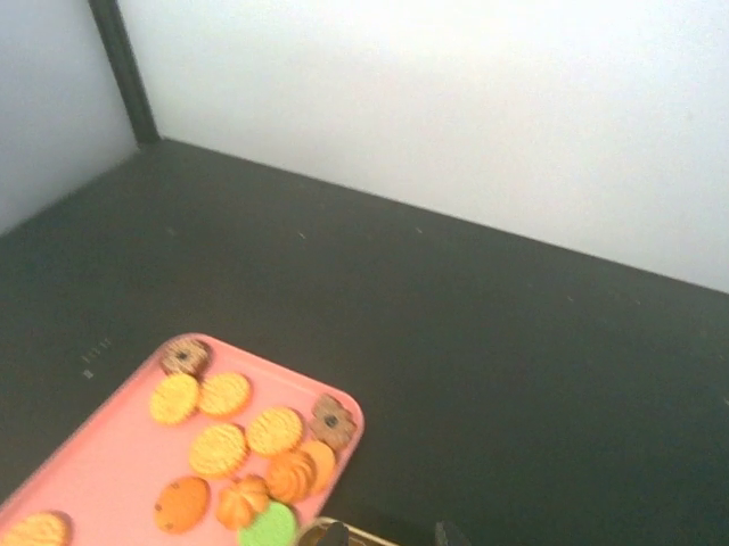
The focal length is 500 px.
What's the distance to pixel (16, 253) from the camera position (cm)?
63.1 cm

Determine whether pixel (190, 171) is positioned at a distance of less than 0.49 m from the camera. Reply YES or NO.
NO

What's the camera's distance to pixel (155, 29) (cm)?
75.0 cm

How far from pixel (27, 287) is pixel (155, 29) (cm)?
42.6 cm

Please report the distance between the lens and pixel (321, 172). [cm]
77.2 cm

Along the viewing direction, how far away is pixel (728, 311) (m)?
0.542 m

